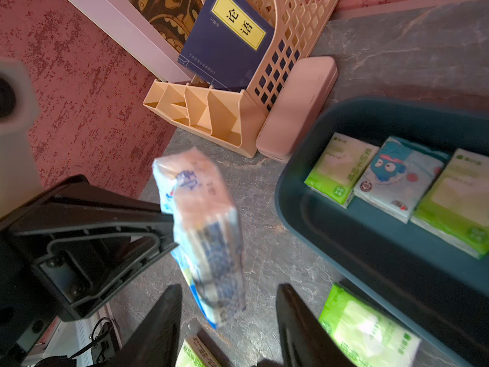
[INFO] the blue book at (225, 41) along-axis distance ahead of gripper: 339 millimeters
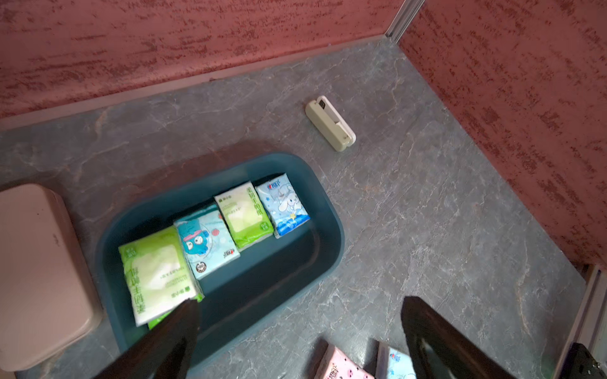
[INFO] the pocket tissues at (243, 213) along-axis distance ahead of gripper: 173 millimeters
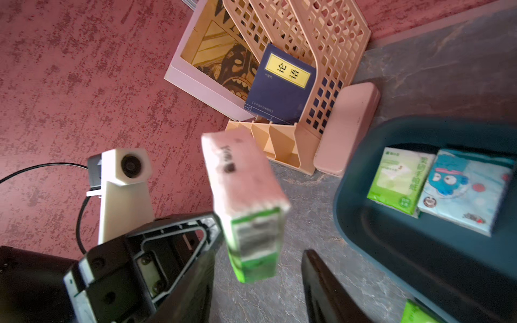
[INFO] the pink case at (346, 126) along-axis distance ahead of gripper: 250 millimeters
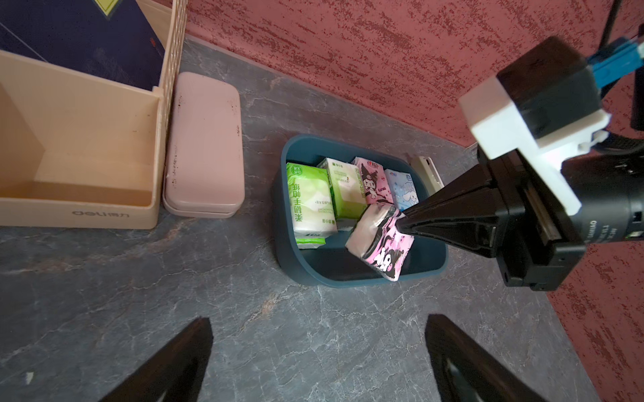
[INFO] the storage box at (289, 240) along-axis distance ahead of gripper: 99 millimeters
